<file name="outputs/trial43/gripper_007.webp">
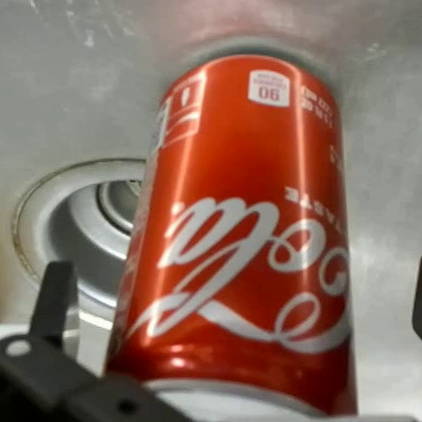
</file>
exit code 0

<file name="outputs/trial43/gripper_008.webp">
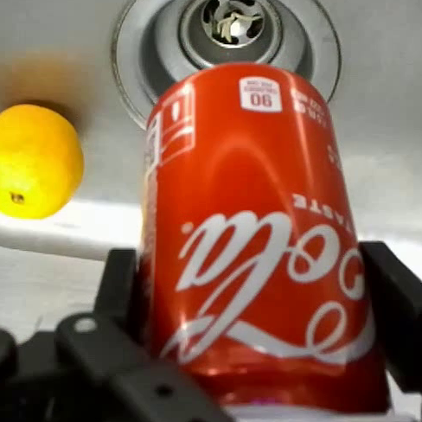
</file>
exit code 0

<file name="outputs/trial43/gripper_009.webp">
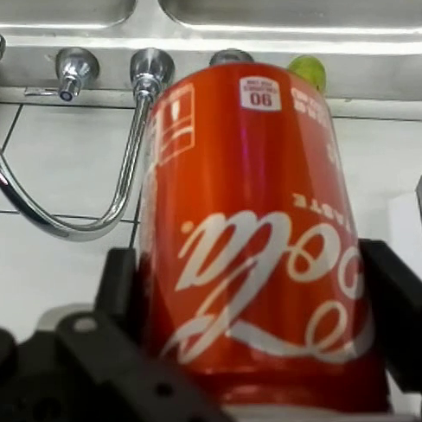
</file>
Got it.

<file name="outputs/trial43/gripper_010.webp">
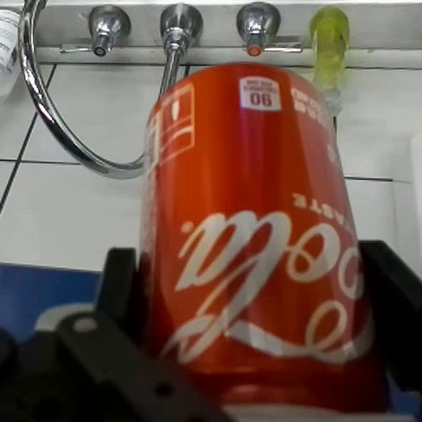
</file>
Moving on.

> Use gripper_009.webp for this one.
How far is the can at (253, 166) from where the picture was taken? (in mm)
148 mm.
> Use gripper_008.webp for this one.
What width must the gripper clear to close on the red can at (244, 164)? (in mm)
50 mm.
